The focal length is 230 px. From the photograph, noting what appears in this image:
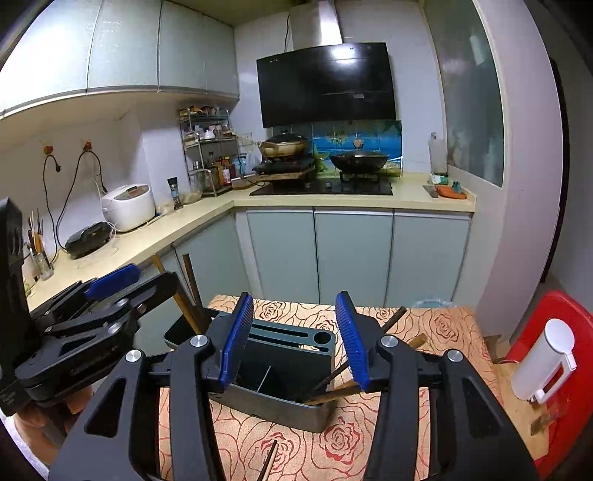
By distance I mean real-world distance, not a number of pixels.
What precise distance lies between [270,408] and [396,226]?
35.73 inches

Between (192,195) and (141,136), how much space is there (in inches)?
19.06

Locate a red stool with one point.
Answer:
(556,315)

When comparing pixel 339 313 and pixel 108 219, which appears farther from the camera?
pixel 108 219

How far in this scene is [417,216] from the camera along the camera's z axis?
892mm

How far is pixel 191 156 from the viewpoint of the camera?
1300mm

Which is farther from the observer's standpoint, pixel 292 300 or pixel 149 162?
pixel 292 300

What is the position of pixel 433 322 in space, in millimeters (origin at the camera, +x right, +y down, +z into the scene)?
(302, 172, 408)

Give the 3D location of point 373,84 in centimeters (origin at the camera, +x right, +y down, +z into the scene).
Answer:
(46.4, -92.7, 104.3)

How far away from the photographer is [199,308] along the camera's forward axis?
0.248m

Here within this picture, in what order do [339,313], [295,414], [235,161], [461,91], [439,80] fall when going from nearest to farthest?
[339,313] < [295,414] < [461,91] < [439,80] < [235,161]

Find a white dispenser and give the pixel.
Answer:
(545, 363)

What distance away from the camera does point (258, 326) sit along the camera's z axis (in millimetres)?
263

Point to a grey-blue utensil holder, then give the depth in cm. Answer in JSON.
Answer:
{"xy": [282, 403], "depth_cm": 21.3}

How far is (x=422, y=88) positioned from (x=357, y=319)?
1577 millimetres

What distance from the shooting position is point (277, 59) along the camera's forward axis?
1.121m

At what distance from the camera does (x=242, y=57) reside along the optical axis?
1275 millimetres

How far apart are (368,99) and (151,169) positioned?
4.288ft

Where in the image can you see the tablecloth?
(334, 440)

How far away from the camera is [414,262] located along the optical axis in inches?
38.83

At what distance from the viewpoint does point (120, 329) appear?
83 mm
